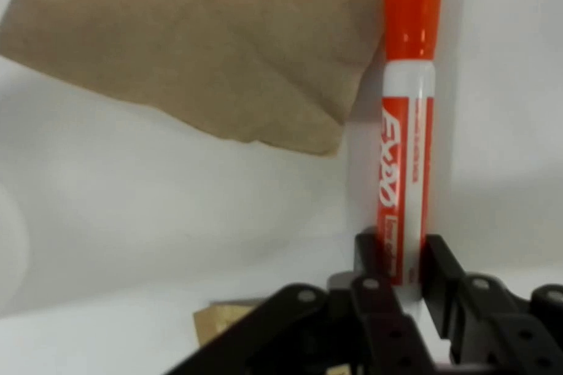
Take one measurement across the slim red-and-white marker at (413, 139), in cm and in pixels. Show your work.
True span ~ 1.6 cm
Endpoints: (382, 138), (430, 140)
Span in pixels = sqrt((430 - 382)**2 + (140 - 138)**2) = 48 px
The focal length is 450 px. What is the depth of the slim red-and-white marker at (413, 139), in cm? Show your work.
Depth = focal length * true span / span in pixels = 450 * 1.6 / 48 = 15.0 cm
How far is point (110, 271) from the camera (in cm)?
16.4
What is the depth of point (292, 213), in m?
0.163
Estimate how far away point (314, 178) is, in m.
0.161
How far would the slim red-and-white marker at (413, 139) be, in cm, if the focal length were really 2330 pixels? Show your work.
Depth = focal length * true span / span in pixels = 2330 * 1.6 / 48 = 77.7 cm
